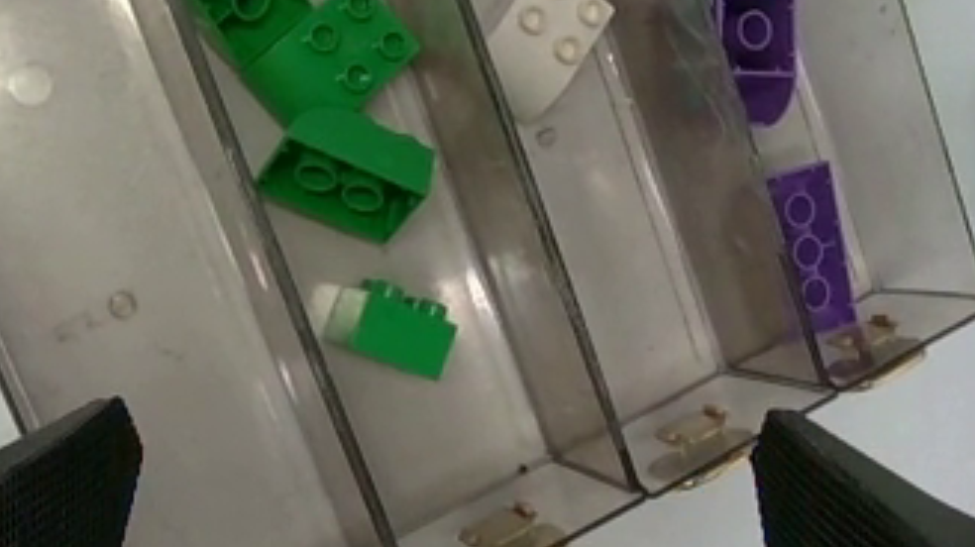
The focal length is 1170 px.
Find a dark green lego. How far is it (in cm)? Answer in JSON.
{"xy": [349, 173], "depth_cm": 36.3}
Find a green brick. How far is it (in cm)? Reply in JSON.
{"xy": [381, 322], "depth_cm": 36.0}
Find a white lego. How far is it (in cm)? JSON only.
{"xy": [545, 34], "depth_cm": 39.3}
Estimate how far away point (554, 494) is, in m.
0.386
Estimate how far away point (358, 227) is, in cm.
37.7
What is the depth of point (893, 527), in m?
0.102
